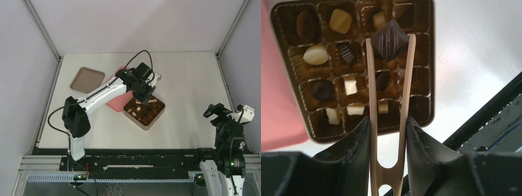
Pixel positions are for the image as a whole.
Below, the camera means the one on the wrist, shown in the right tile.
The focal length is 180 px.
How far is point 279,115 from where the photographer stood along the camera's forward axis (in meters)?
0.278

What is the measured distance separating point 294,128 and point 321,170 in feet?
0.954

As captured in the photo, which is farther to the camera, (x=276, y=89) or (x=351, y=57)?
(x=276, y=89)

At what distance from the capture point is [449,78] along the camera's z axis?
0.996ft

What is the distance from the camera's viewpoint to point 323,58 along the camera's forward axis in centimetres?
23.9

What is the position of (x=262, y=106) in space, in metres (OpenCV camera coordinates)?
(-0.199, 0.013, 0.268)

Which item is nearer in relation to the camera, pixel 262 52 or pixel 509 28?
pixel 262 52

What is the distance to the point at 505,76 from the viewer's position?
0.321 meters

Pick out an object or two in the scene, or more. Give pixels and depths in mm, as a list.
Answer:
- dark ridged chocolate (389, 40): 135 mm

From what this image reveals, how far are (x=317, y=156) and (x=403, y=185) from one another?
1.185 feet

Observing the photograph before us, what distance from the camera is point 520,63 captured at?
0.316 meters

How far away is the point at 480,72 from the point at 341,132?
0.839 feet

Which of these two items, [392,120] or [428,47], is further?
[392,120]

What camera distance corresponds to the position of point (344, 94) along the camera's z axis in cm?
24.5

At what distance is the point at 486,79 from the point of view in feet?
1.040

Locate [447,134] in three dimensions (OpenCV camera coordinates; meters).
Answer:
(0.112, 0.073, 0.351)

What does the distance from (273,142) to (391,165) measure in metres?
0.220

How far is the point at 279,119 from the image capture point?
0.280 metres
